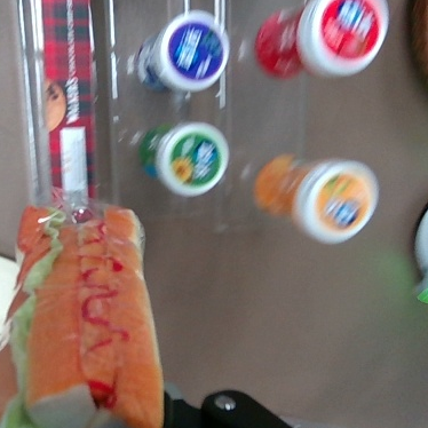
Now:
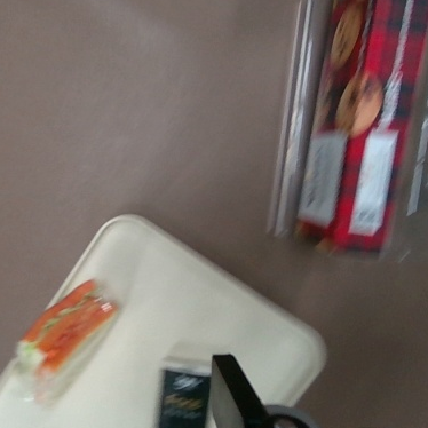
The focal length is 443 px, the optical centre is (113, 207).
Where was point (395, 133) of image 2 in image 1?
[82, 127]
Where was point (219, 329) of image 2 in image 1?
[7, 302]
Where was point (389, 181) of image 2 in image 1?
[87, 166]
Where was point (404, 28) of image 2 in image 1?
[70, 34]
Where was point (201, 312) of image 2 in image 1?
out of view
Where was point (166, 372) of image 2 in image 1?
out of view
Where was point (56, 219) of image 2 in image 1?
out of view
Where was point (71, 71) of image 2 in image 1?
out of view
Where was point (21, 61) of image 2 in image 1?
out of view
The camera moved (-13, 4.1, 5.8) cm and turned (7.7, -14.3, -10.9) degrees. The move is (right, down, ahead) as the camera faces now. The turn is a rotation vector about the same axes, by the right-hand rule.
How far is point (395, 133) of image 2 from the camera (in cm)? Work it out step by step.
Match in image 1: (82, 127)
Lens distortion: small
Corrected for the turn = (82, 127) rotated by (-7.7, 14.3, 10.9) degrees = (203, 193)
Shift in x = 203 - 395 = -192 px
Pixels from centre = 203 - 113 = 90 px
Depth = (focal length × move right - pixels from centre × move ahead) / shift = (443 × (-13) - 90 × 5.8) / (-192) = (-5759 - 522) / (-192) = -6281 / (-192) = 32.7 cm
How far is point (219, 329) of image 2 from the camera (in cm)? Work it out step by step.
Match in image 1: (7, 302)
Lens distortion: small
Corrected for the turn = (7, 302) rotated by (-7.7, 14.3, 10.9) degrees = (96, 350)
Shift in x = 96 - 219 = -123 px
Pixels from centre = 96 - 113 = -17 px
Depth = (focal length × move right - pixels from centre × move ahead) / shift = (443 × (-13) - (-17) × 5.8) / (-123) = (-5759 - (-98.6)) / (-123) = -5660.4 / (-123) = 46.0 cm
